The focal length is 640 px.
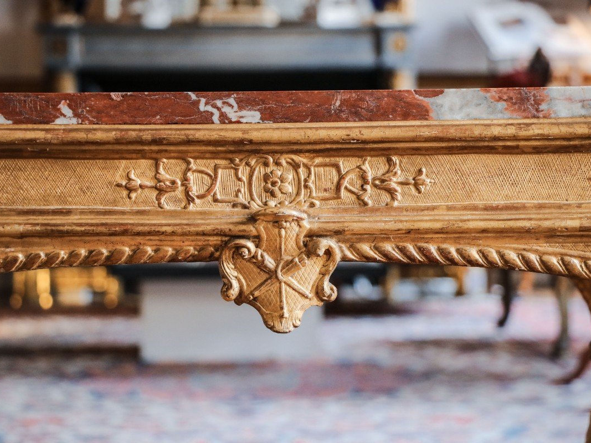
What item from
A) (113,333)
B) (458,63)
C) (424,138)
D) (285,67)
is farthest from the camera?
(458,63)

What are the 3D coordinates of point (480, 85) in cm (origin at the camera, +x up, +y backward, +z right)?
(113, -532, 154)

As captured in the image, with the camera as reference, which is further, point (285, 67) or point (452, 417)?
point (285, 67)

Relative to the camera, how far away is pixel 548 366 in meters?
2.63

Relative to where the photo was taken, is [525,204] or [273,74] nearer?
[525,204]

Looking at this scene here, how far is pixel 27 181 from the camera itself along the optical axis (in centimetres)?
77

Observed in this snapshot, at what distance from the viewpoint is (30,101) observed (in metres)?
0.74

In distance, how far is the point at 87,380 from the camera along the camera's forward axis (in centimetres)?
242

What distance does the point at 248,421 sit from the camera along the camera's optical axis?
1.89 meters

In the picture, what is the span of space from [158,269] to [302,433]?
3.57 feet

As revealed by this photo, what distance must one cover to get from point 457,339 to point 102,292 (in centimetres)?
282

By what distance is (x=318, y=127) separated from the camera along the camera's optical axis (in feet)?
2.48

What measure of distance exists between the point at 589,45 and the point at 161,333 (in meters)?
4.28

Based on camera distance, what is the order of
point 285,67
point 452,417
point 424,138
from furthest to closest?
point 285,67, point 452,417, point 424,138

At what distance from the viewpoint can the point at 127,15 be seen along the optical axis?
15.8 ft

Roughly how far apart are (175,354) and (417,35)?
140 inches

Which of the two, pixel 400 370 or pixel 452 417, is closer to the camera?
pixel 452 417

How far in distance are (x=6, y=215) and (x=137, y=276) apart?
1950 millimetres

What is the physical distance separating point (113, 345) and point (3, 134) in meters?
2.57

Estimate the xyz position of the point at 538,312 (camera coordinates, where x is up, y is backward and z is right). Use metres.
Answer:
(-0.59, -4.18, 1.59)

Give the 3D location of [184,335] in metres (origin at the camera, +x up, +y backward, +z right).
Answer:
(-0.49, -2.74, -0.48)

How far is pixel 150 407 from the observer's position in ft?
6.70

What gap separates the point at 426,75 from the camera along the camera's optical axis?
5.20 m
